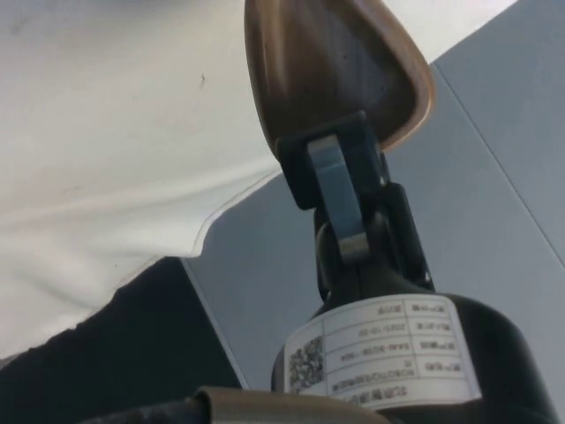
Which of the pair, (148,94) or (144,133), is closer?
(148,94)

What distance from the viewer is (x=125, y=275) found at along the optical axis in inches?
28.63

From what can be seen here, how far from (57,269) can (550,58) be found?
90.5 cm

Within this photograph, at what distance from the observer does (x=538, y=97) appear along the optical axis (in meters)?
1.001

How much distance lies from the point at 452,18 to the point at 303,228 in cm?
82.7

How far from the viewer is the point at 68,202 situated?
0.421m

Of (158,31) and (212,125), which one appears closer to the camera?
(158,31)

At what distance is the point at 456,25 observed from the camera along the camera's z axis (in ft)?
1.591

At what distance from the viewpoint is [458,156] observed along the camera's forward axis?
1.074 m

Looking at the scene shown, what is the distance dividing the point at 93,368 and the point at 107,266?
75.9 centimetres

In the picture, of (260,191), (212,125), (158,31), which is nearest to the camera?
(158,31)

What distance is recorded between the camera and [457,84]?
3.472ft

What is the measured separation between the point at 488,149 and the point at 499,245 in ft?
0.615

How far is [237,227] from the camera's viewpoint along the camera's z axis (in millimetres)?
1349

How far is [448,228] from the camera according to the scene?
1098mm

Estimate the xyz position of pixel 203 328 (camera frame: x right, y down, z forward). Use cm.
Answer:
(-21.0, 27.7, 139.7)

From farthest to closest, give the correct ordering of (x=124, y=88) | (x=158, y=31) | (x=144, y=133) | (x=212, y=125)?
(x=212, y=125), (x=144, y=133), (x=124, y=88), (x=158, y=31)

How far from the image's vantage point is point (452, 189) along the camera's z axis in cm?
108.7

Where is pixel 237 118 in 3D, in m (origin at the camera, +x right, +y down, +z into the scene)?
(-0.037, -0.083, 0.431)

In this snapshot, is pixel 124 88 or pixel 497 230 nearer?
pixel 124 88

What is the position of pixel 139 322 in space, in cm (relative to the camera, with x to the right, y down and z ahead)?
(-36.3, 25.5, 135.8)

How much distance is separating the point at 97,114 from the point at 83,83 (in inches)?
1.41

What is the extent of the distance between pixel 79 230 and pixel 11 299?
6.02 inches
